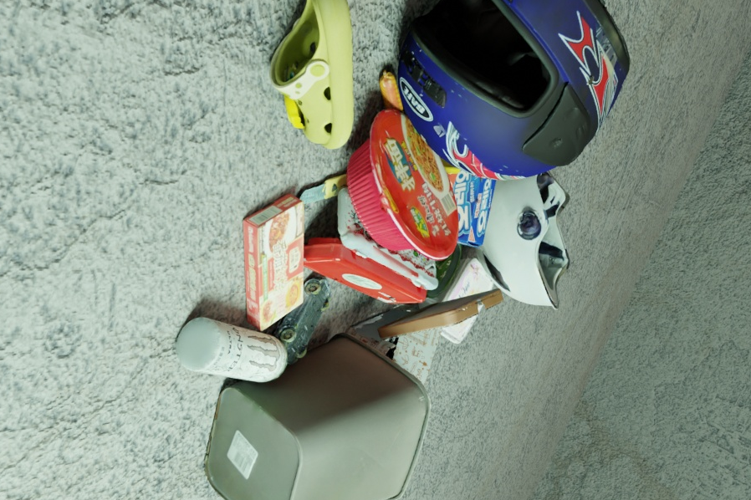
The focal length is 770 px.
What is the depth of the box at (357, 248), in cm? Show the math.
Endpoints: (337, 200), (438, 285)
Real size ≈ 17.0 cm
Size in the image = √((438 − 337)² + (285 − 200)²) = 132 px
Depth = focal length × real size / size in the image = 770 × 17.0 / 132 = 99.2 cm
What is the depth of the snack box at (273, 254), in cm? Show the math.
Endpoints: (272, 202), (276, 322)
Real size ≈ 13.9 cm
Size in the image = √((276 − 272)² + (322 − 202)²) = 120 px
Depth = focal length × real size / size in the image = 770 × 13.9 / 120 = 89.2 cm
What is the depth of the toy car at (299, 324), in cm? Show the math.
Endpoints: (326, 279), (287, 363)
Real size ≈ 11.8 cm
Size in the image = √((326 − 287)² + (363 − 279)²) = 93 px
Depth = focal length × real size / size in the image = 770 × 11.8 / 93 = 97.7 cm
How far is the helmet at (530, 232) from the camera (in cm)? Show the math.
Endpoints: (527, 177), (528, 304)
Real size ≈ 21.4 cm
Size in the image = √((528 − 527)² + (304 − 177)²) = 127 px
Depth = focal length × real size / size in the image = 770 × 21.4 / 127 = 129.7 cm
